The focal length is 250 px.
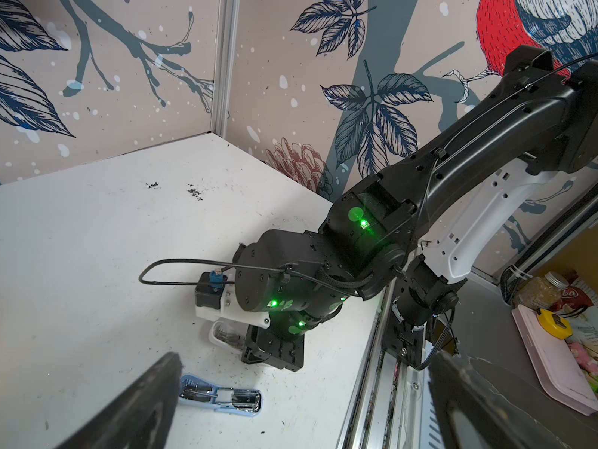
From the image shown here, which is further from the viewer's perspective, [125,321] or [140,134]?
[140,134]

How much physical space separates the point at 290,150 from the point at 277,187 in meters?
0.155

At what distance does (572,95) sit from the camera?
0.214 meters

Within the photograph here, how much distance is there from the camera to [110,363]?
12.89 inches

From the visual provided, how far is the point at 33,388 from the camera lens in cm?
29.1

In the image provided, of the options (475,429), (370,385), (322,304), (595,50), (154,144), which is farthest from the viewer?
(154,144)

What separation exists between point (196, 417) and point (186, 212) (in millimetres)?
371

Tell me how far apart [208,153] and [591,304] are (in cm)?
106.9

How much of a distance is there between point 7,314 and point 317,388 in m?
0.421

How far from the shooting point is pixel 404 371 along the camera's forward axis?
433 mm

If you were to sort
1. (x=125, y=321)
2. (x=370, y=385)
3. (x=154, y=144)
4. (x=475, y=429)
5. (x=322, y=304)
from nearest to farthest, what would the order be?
(x=475, y=429)
(x=322, y=304)
(x=125, y=321)
(x=370, y=385)
(x=154, y=144)

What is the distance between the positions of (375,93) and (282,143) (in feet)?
1.068

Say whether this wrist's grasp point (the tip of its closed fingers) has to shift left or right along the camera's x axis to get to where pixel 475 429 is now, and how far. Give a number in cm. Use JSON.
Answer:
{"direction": "right", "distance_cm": 4.7}

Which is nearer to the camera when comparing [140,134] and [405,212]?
[405,212]

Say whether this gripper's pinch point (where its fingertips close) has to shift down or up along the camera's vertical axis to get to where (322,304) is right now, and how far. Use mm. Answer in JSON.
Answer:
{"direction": "down", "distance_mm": 24}

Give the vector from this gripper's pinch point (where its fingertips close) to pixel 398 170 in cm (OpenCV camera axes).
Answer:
(9.7, -9.9, 15.1)

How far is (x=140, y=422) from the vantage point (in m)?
0.075

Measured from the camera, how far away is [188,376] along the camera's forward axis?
1.021ft

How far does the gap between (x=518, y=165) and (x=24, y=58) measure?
796 millimetres

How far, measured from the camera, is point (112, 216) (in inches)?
19.58

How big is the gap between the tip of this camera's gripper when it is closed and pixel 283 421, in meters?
0.306

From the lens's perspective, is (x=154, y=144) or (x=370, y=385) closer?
(x=370, y=385)

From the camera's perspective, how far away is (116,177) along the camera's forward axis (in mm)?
580

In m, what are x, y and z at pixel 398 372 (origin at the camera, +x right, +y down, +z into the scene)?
(0.171, 0.235, 0.431)

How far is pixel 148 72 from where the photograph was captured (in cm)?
64.4

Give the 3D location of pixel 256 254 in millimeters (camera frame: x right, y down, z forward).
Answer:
(-39, 25, 231)

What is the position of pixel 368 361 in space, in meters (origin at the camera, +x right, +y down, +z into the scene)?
(0.119, 0.218, 0.433)
